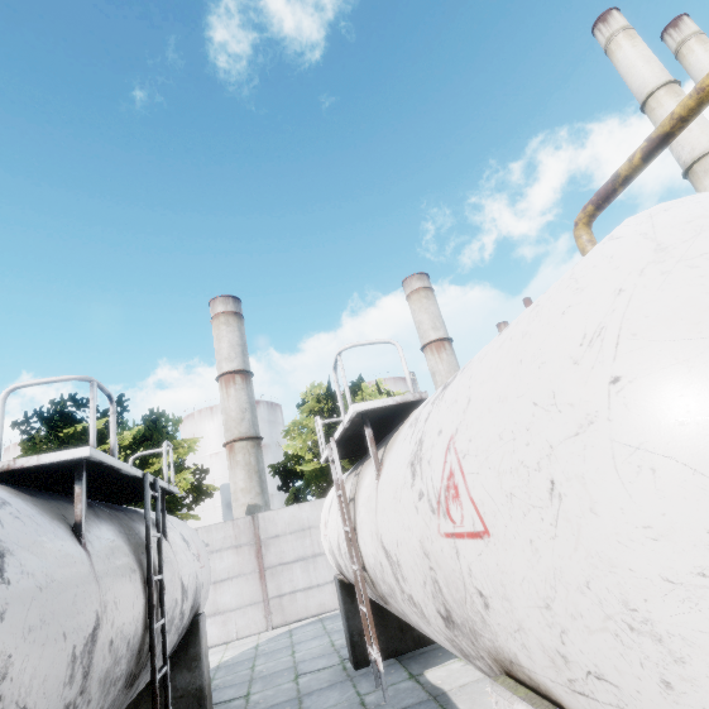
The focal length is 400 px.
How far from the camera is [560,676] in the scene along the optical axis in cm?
186

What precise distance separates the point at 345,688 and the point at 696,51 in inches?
1816

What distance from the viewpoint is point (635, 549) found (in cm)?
134

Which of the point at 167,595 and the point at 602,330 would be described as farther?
the point at 167,595

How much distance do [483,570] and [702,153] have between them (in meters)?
34.0

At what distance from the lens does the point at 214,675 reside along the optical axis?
10169 millimetres

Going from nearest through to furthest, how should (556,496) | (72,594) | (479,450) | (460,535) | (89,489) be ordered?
1. (556,496)
2. (479,450)
3. (460,535)
4. (72,594)
5. (89,489)

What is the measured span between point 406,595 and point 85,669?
2.83 metres

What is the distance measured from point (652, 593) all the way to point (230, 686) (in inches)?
424

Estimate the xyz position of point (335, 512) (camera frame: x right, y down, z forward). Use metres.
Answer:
(-0.37, 3.11, 7.91)

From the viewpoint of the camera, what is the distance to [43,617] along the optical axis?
284 centimetres

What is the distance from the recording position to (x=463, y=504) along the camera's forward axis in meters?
2.41

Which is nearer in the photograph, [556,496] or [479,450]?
[556,496]

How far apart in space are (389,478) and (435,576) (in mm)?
1237

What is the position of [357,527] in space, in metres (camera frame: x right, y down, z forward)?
(0.04, 2.44, 5.66)

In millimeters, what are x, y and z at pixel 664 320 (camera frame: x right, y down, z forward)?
(1153, -125, 1503)

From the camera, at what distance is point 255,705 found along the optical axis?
7662mm

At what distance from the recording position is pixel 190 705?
740 cm

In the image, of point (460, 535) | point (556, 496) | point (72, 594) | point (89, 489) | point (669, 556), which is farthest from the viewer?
point (89, 489)

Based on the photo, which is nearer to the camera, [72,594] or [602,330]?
[602,330]

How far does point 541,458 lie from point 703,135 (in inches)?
1375

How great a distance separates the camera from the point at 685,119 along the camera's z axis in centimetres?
228

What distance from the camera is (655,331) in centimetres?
150
